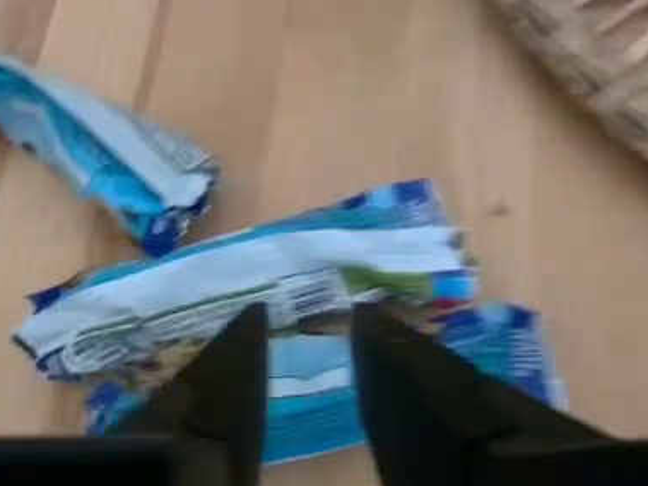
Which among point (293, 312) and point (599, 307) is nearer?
point (293, 312)

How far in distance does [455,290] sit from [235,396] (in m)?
0.104

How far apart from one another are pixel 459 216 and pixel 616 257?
52 mm

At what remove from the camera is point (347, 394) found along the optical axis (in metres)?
0.152

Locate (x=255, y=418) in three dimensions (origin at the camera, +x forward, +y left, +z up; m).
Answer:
(0.075, 0.009, -0.024)

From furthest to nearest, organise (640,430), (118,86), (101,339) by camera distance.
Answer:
(118,86)
(640,430)
(101,339)

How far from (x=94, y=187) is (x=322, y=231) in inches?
2.86

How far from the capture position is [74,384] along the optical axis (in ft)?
0.556

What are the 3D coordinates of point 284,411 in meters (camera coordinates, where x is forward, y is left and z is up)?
(0.149, 0.011, -0.045)

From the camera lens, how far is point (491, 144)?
203mm

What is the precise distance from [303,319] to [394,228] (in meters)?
0.039

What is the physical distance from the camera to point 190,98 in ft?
0.661

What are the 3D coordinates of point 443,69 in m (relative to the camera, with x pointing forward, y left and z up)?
(0.211, -0.044, 0.065)

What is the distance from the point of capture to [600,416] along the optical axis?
178 millimetres

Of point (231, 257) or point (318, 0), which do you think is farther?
point (318, 0)

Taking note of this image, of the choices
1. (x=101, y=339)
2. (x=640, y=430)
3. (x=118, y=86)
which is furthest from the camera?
(x=118, y=86)

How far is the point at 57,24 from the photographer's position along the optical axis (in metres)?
0.208

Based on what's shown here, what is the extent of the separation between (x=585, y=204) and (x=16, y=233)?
0.645 feet

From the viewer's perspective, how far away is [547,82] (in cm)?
21.2

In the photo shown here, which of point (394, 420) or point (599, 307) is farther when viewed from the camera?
point (599, 307)

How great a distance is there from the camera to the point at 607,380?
181 millimetres

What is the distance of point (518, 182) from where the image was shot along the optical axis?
0.199 meters

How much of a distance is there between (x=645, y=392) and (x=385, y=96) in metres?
0.127
